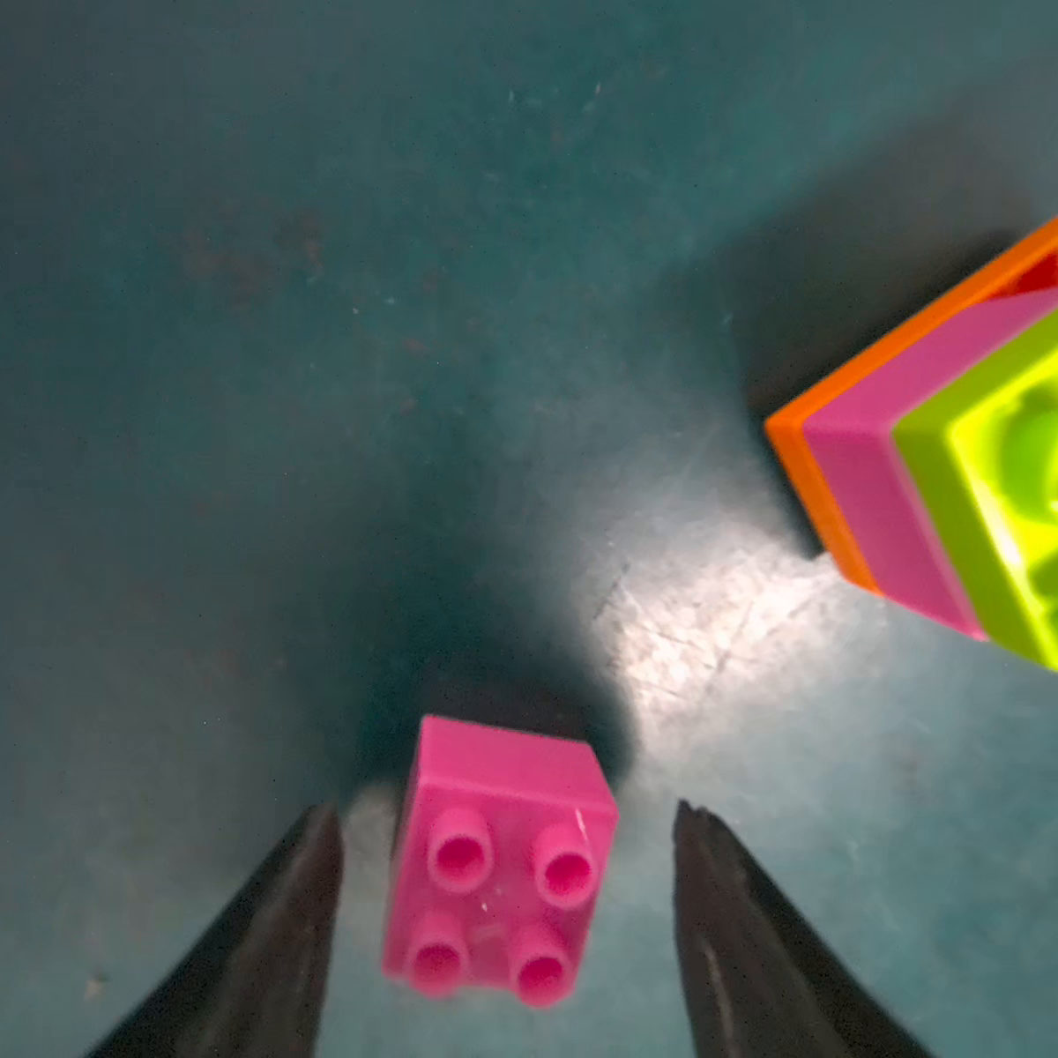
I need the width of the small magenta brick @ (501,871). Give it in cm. 3.0 cm.
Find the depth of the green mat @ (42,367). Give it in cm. 8.8 cm.
